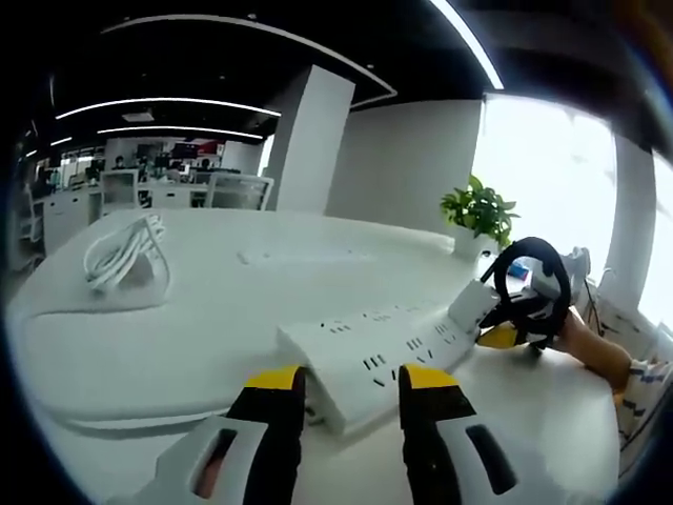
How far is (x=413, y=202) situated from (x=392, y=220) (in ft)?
1.309

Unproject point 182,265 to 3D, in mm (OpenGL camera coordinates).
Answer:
(-231, 1, -253)

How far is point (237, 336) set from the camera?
0.548 feet

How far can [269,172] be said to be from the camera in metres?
2.683

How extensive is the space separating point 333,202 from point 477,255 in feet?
10.633

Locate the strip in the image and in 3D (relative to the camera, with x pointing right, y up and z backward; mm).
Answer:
[379,352], at (22, -59, -143)

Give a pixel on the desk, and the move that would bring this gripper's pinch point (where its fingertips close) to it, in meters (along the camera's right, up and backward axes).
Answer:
(210, 316), offset (-0.126, 0.004, -0.055)

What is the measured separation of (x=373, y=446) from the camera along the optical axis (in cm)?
10.0

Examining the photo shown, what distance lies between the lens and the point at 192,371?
115 millimetres

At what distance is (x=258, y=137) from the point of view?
16.545 ft

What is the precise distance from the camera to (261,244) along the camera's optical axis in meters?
0.424

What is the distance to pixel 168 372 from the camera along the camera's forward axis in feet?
0.341

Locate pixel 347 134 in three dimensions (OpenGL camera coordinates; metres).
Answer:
(0.016, 2.336, -3.449)

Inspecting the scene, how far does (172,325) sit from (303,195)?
8.879 ft

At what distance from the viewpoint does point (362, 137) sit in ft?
10.512

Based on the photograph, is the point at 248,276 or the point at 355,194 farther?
the point at 355,194

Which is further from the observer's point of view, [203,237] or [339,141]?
[339,141]

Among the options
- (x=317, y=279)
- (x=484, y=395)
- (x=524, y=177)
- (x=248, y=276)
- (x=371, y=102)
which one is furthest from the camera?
(x=371, y=102)

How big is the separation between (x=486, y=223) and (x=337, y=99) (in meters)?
2.606
